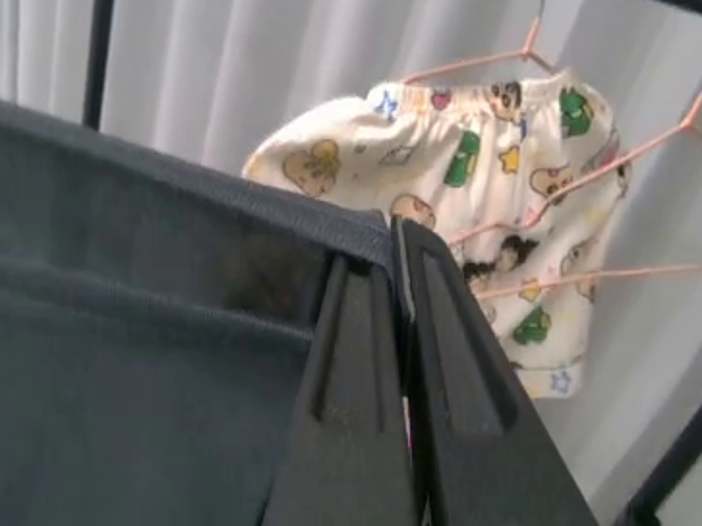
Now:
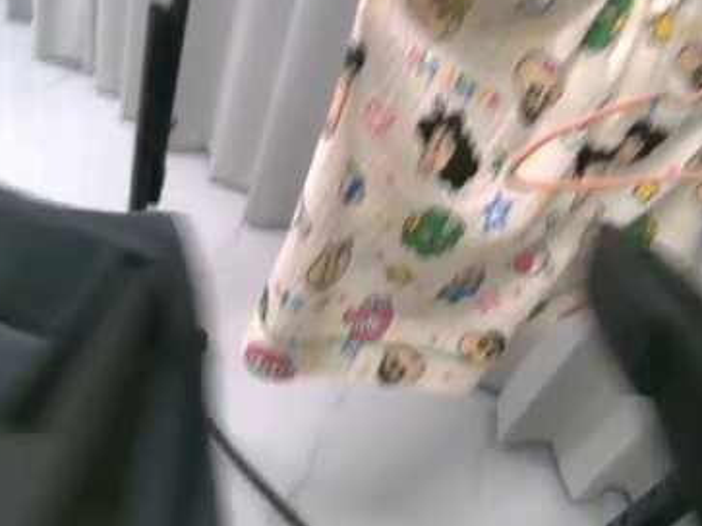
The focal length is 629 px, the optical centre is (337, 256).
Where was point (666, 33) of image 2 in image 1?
[515, 164]
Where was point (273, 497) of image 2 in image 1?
out of view
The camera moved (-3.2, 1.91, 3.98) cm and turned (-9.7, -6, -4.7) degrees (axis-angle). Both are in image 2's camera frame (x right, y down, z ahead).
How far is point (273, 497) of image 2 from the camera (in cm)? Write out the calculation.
In image 1: out of view, so can't triangulate
Depth ~ 109.6 cm
